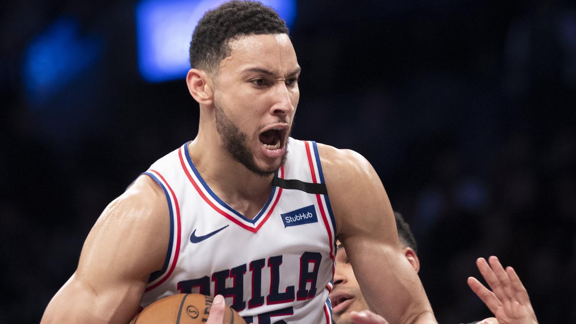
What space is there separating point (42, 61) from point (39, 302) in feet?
7.40

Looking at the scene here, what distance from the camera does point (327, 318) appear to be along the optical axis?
5816 mm

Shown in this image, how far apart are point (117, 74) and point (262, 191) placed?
7377mm

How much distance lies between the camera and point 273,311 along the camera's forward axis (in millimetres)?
5250

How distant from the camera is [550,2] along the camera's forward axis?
37.5 ft

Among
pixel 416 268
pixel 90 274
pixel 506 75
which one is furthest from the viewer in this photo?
pixel 506 75

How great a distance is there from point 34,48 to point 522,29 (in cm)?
447

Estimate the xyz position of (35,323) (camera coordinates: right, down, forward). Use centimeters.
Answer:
(-222, 142, 1151)

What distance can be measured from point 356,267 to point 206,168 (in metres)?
0.75

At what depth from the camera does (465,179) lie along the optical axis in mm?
11180

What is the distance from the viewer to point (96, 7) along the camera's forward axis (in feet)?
40.8

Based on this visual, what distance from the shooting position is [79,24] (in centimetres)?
1231

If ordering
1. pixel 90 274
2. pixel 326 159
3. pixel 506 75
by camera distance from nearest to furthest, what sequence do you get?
pixel 90 274 → pixel 326 159 → pixel 506 75

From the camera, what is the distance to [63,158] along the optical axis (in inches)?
481

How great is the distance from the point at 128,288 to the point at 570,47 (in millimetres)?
7467

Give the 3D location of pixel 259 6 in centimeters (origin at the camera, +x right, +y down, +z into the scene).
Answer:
(-11, -62, 519)

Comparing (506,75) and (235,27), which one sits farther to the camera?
(506,75)

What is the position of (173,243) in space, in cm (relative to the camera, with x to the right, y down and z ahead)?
(-42, 30, 481)

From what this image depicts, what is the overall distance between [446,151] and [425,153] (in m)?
0.21

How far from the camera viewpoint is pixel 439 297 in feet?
35.2

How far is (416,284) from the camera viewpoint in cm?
530

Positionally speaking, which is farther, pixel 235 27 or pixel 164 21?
pixel 164 21
